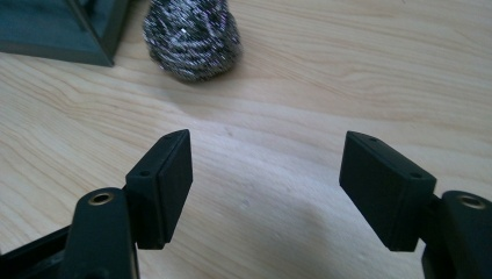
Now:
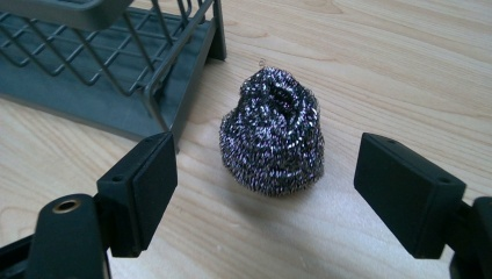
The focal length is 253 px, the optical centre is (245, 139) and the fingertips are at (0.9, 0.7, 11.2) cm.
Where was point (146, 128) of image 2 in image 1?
[80, 43]
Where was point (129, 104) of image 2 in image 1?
[59, 22]
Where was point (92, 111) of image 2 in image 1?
[22, 33]
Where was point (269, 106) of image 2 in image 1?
out of view
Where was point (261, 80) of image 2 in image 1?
out of view
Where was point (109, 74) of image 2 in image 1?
out of view
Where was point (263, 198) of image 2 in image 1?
[194, 90]
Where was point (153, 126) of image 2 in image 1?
[86, 37]
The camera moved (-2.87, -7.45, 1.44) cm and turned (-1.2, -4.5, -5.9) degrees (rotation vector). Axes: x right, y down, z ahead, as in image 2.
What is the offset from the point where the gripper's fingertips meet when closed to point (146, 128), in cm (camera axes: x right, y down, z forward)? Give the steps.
Match in image 1: (80, 43)
Lens distortion: small
With the camera's turn undone = (80, 43) rotated by (1.2, 4.5, 5.9) degrees = (116, 26)
Shift in y = 26 - 128 = -102 px
Pixels from centre = 26 - 139 = -113 px
Depth = (focal length * move down - pixels from centre * move ahead) / shift = (253 * (-7.45) - (-113) * 1.44) / (-102) = (-1884.85 - (-162.72)) / (-102) = -1722.13 / (-102) = 16.9 cm
Right of the camera = (x - centre x) * depth / focal length = (146 - 245) * 16.9 / 253 = -6.6 cm
Down from the camera = (y - centre y) * depth / focal length = (128 - 139) * 16.9 / 253 = -0.7 cm
From the fingertips = (right, down, depth) - fingertips = (-6.6, -0.7, 16.9) - (0.9, 0.7, 11.2) = (-7.5, -1.4, 5.7) cm
Between the fingers? no
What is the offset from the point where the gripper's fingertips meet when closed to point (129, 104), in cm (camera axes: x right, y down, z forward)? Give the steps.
Match in image 1: (59, 22)
Lens distortion: small
With the camera's turn undone = (59, 22) rotated by (1.2, 4.5, 5.9) degrees = (99, 5)
Shift in y = 5 - 104 = -99 px
Pixels from centre = 5 - 139 = -134 px
Depth = (focal length * move down - pixels from centre * move ahead) / shift = (253 * (-7.45) - (-134) * 1.44) / (-99) = (-1884.85 - (-192.96)) / (-99) = -1691.89 / (-99) = 17.1 cm
Right of the camera = (x - centre x) * depth / focal length = (129 - 245) * 17.1 / 253 = -7.8 cm
Down from the camera = (y - centre y) * depth / focal length = (104 - 139) * 17.1 / 253 = -2.4 cm
From the fingertips = (right, down, depth) - fingertips = (-7.8, -2.4, 17.1) - (0.9, 0.7, 11.2) = (-8.7, -3.1, 5.9) cm
Between the fingers? no
